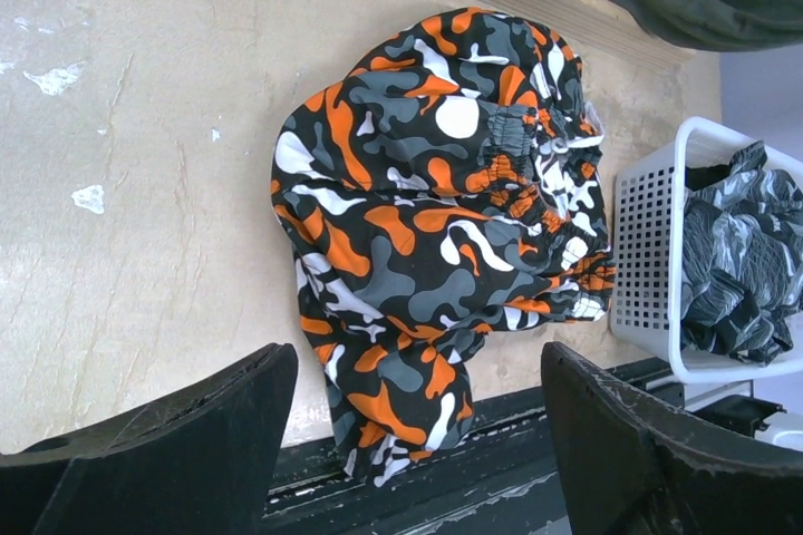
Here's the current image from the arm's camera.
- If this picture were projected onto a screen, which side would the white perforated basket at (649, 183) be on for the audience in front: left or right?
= right
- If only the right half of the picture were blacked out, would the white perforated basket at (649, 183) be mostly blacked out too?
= yes
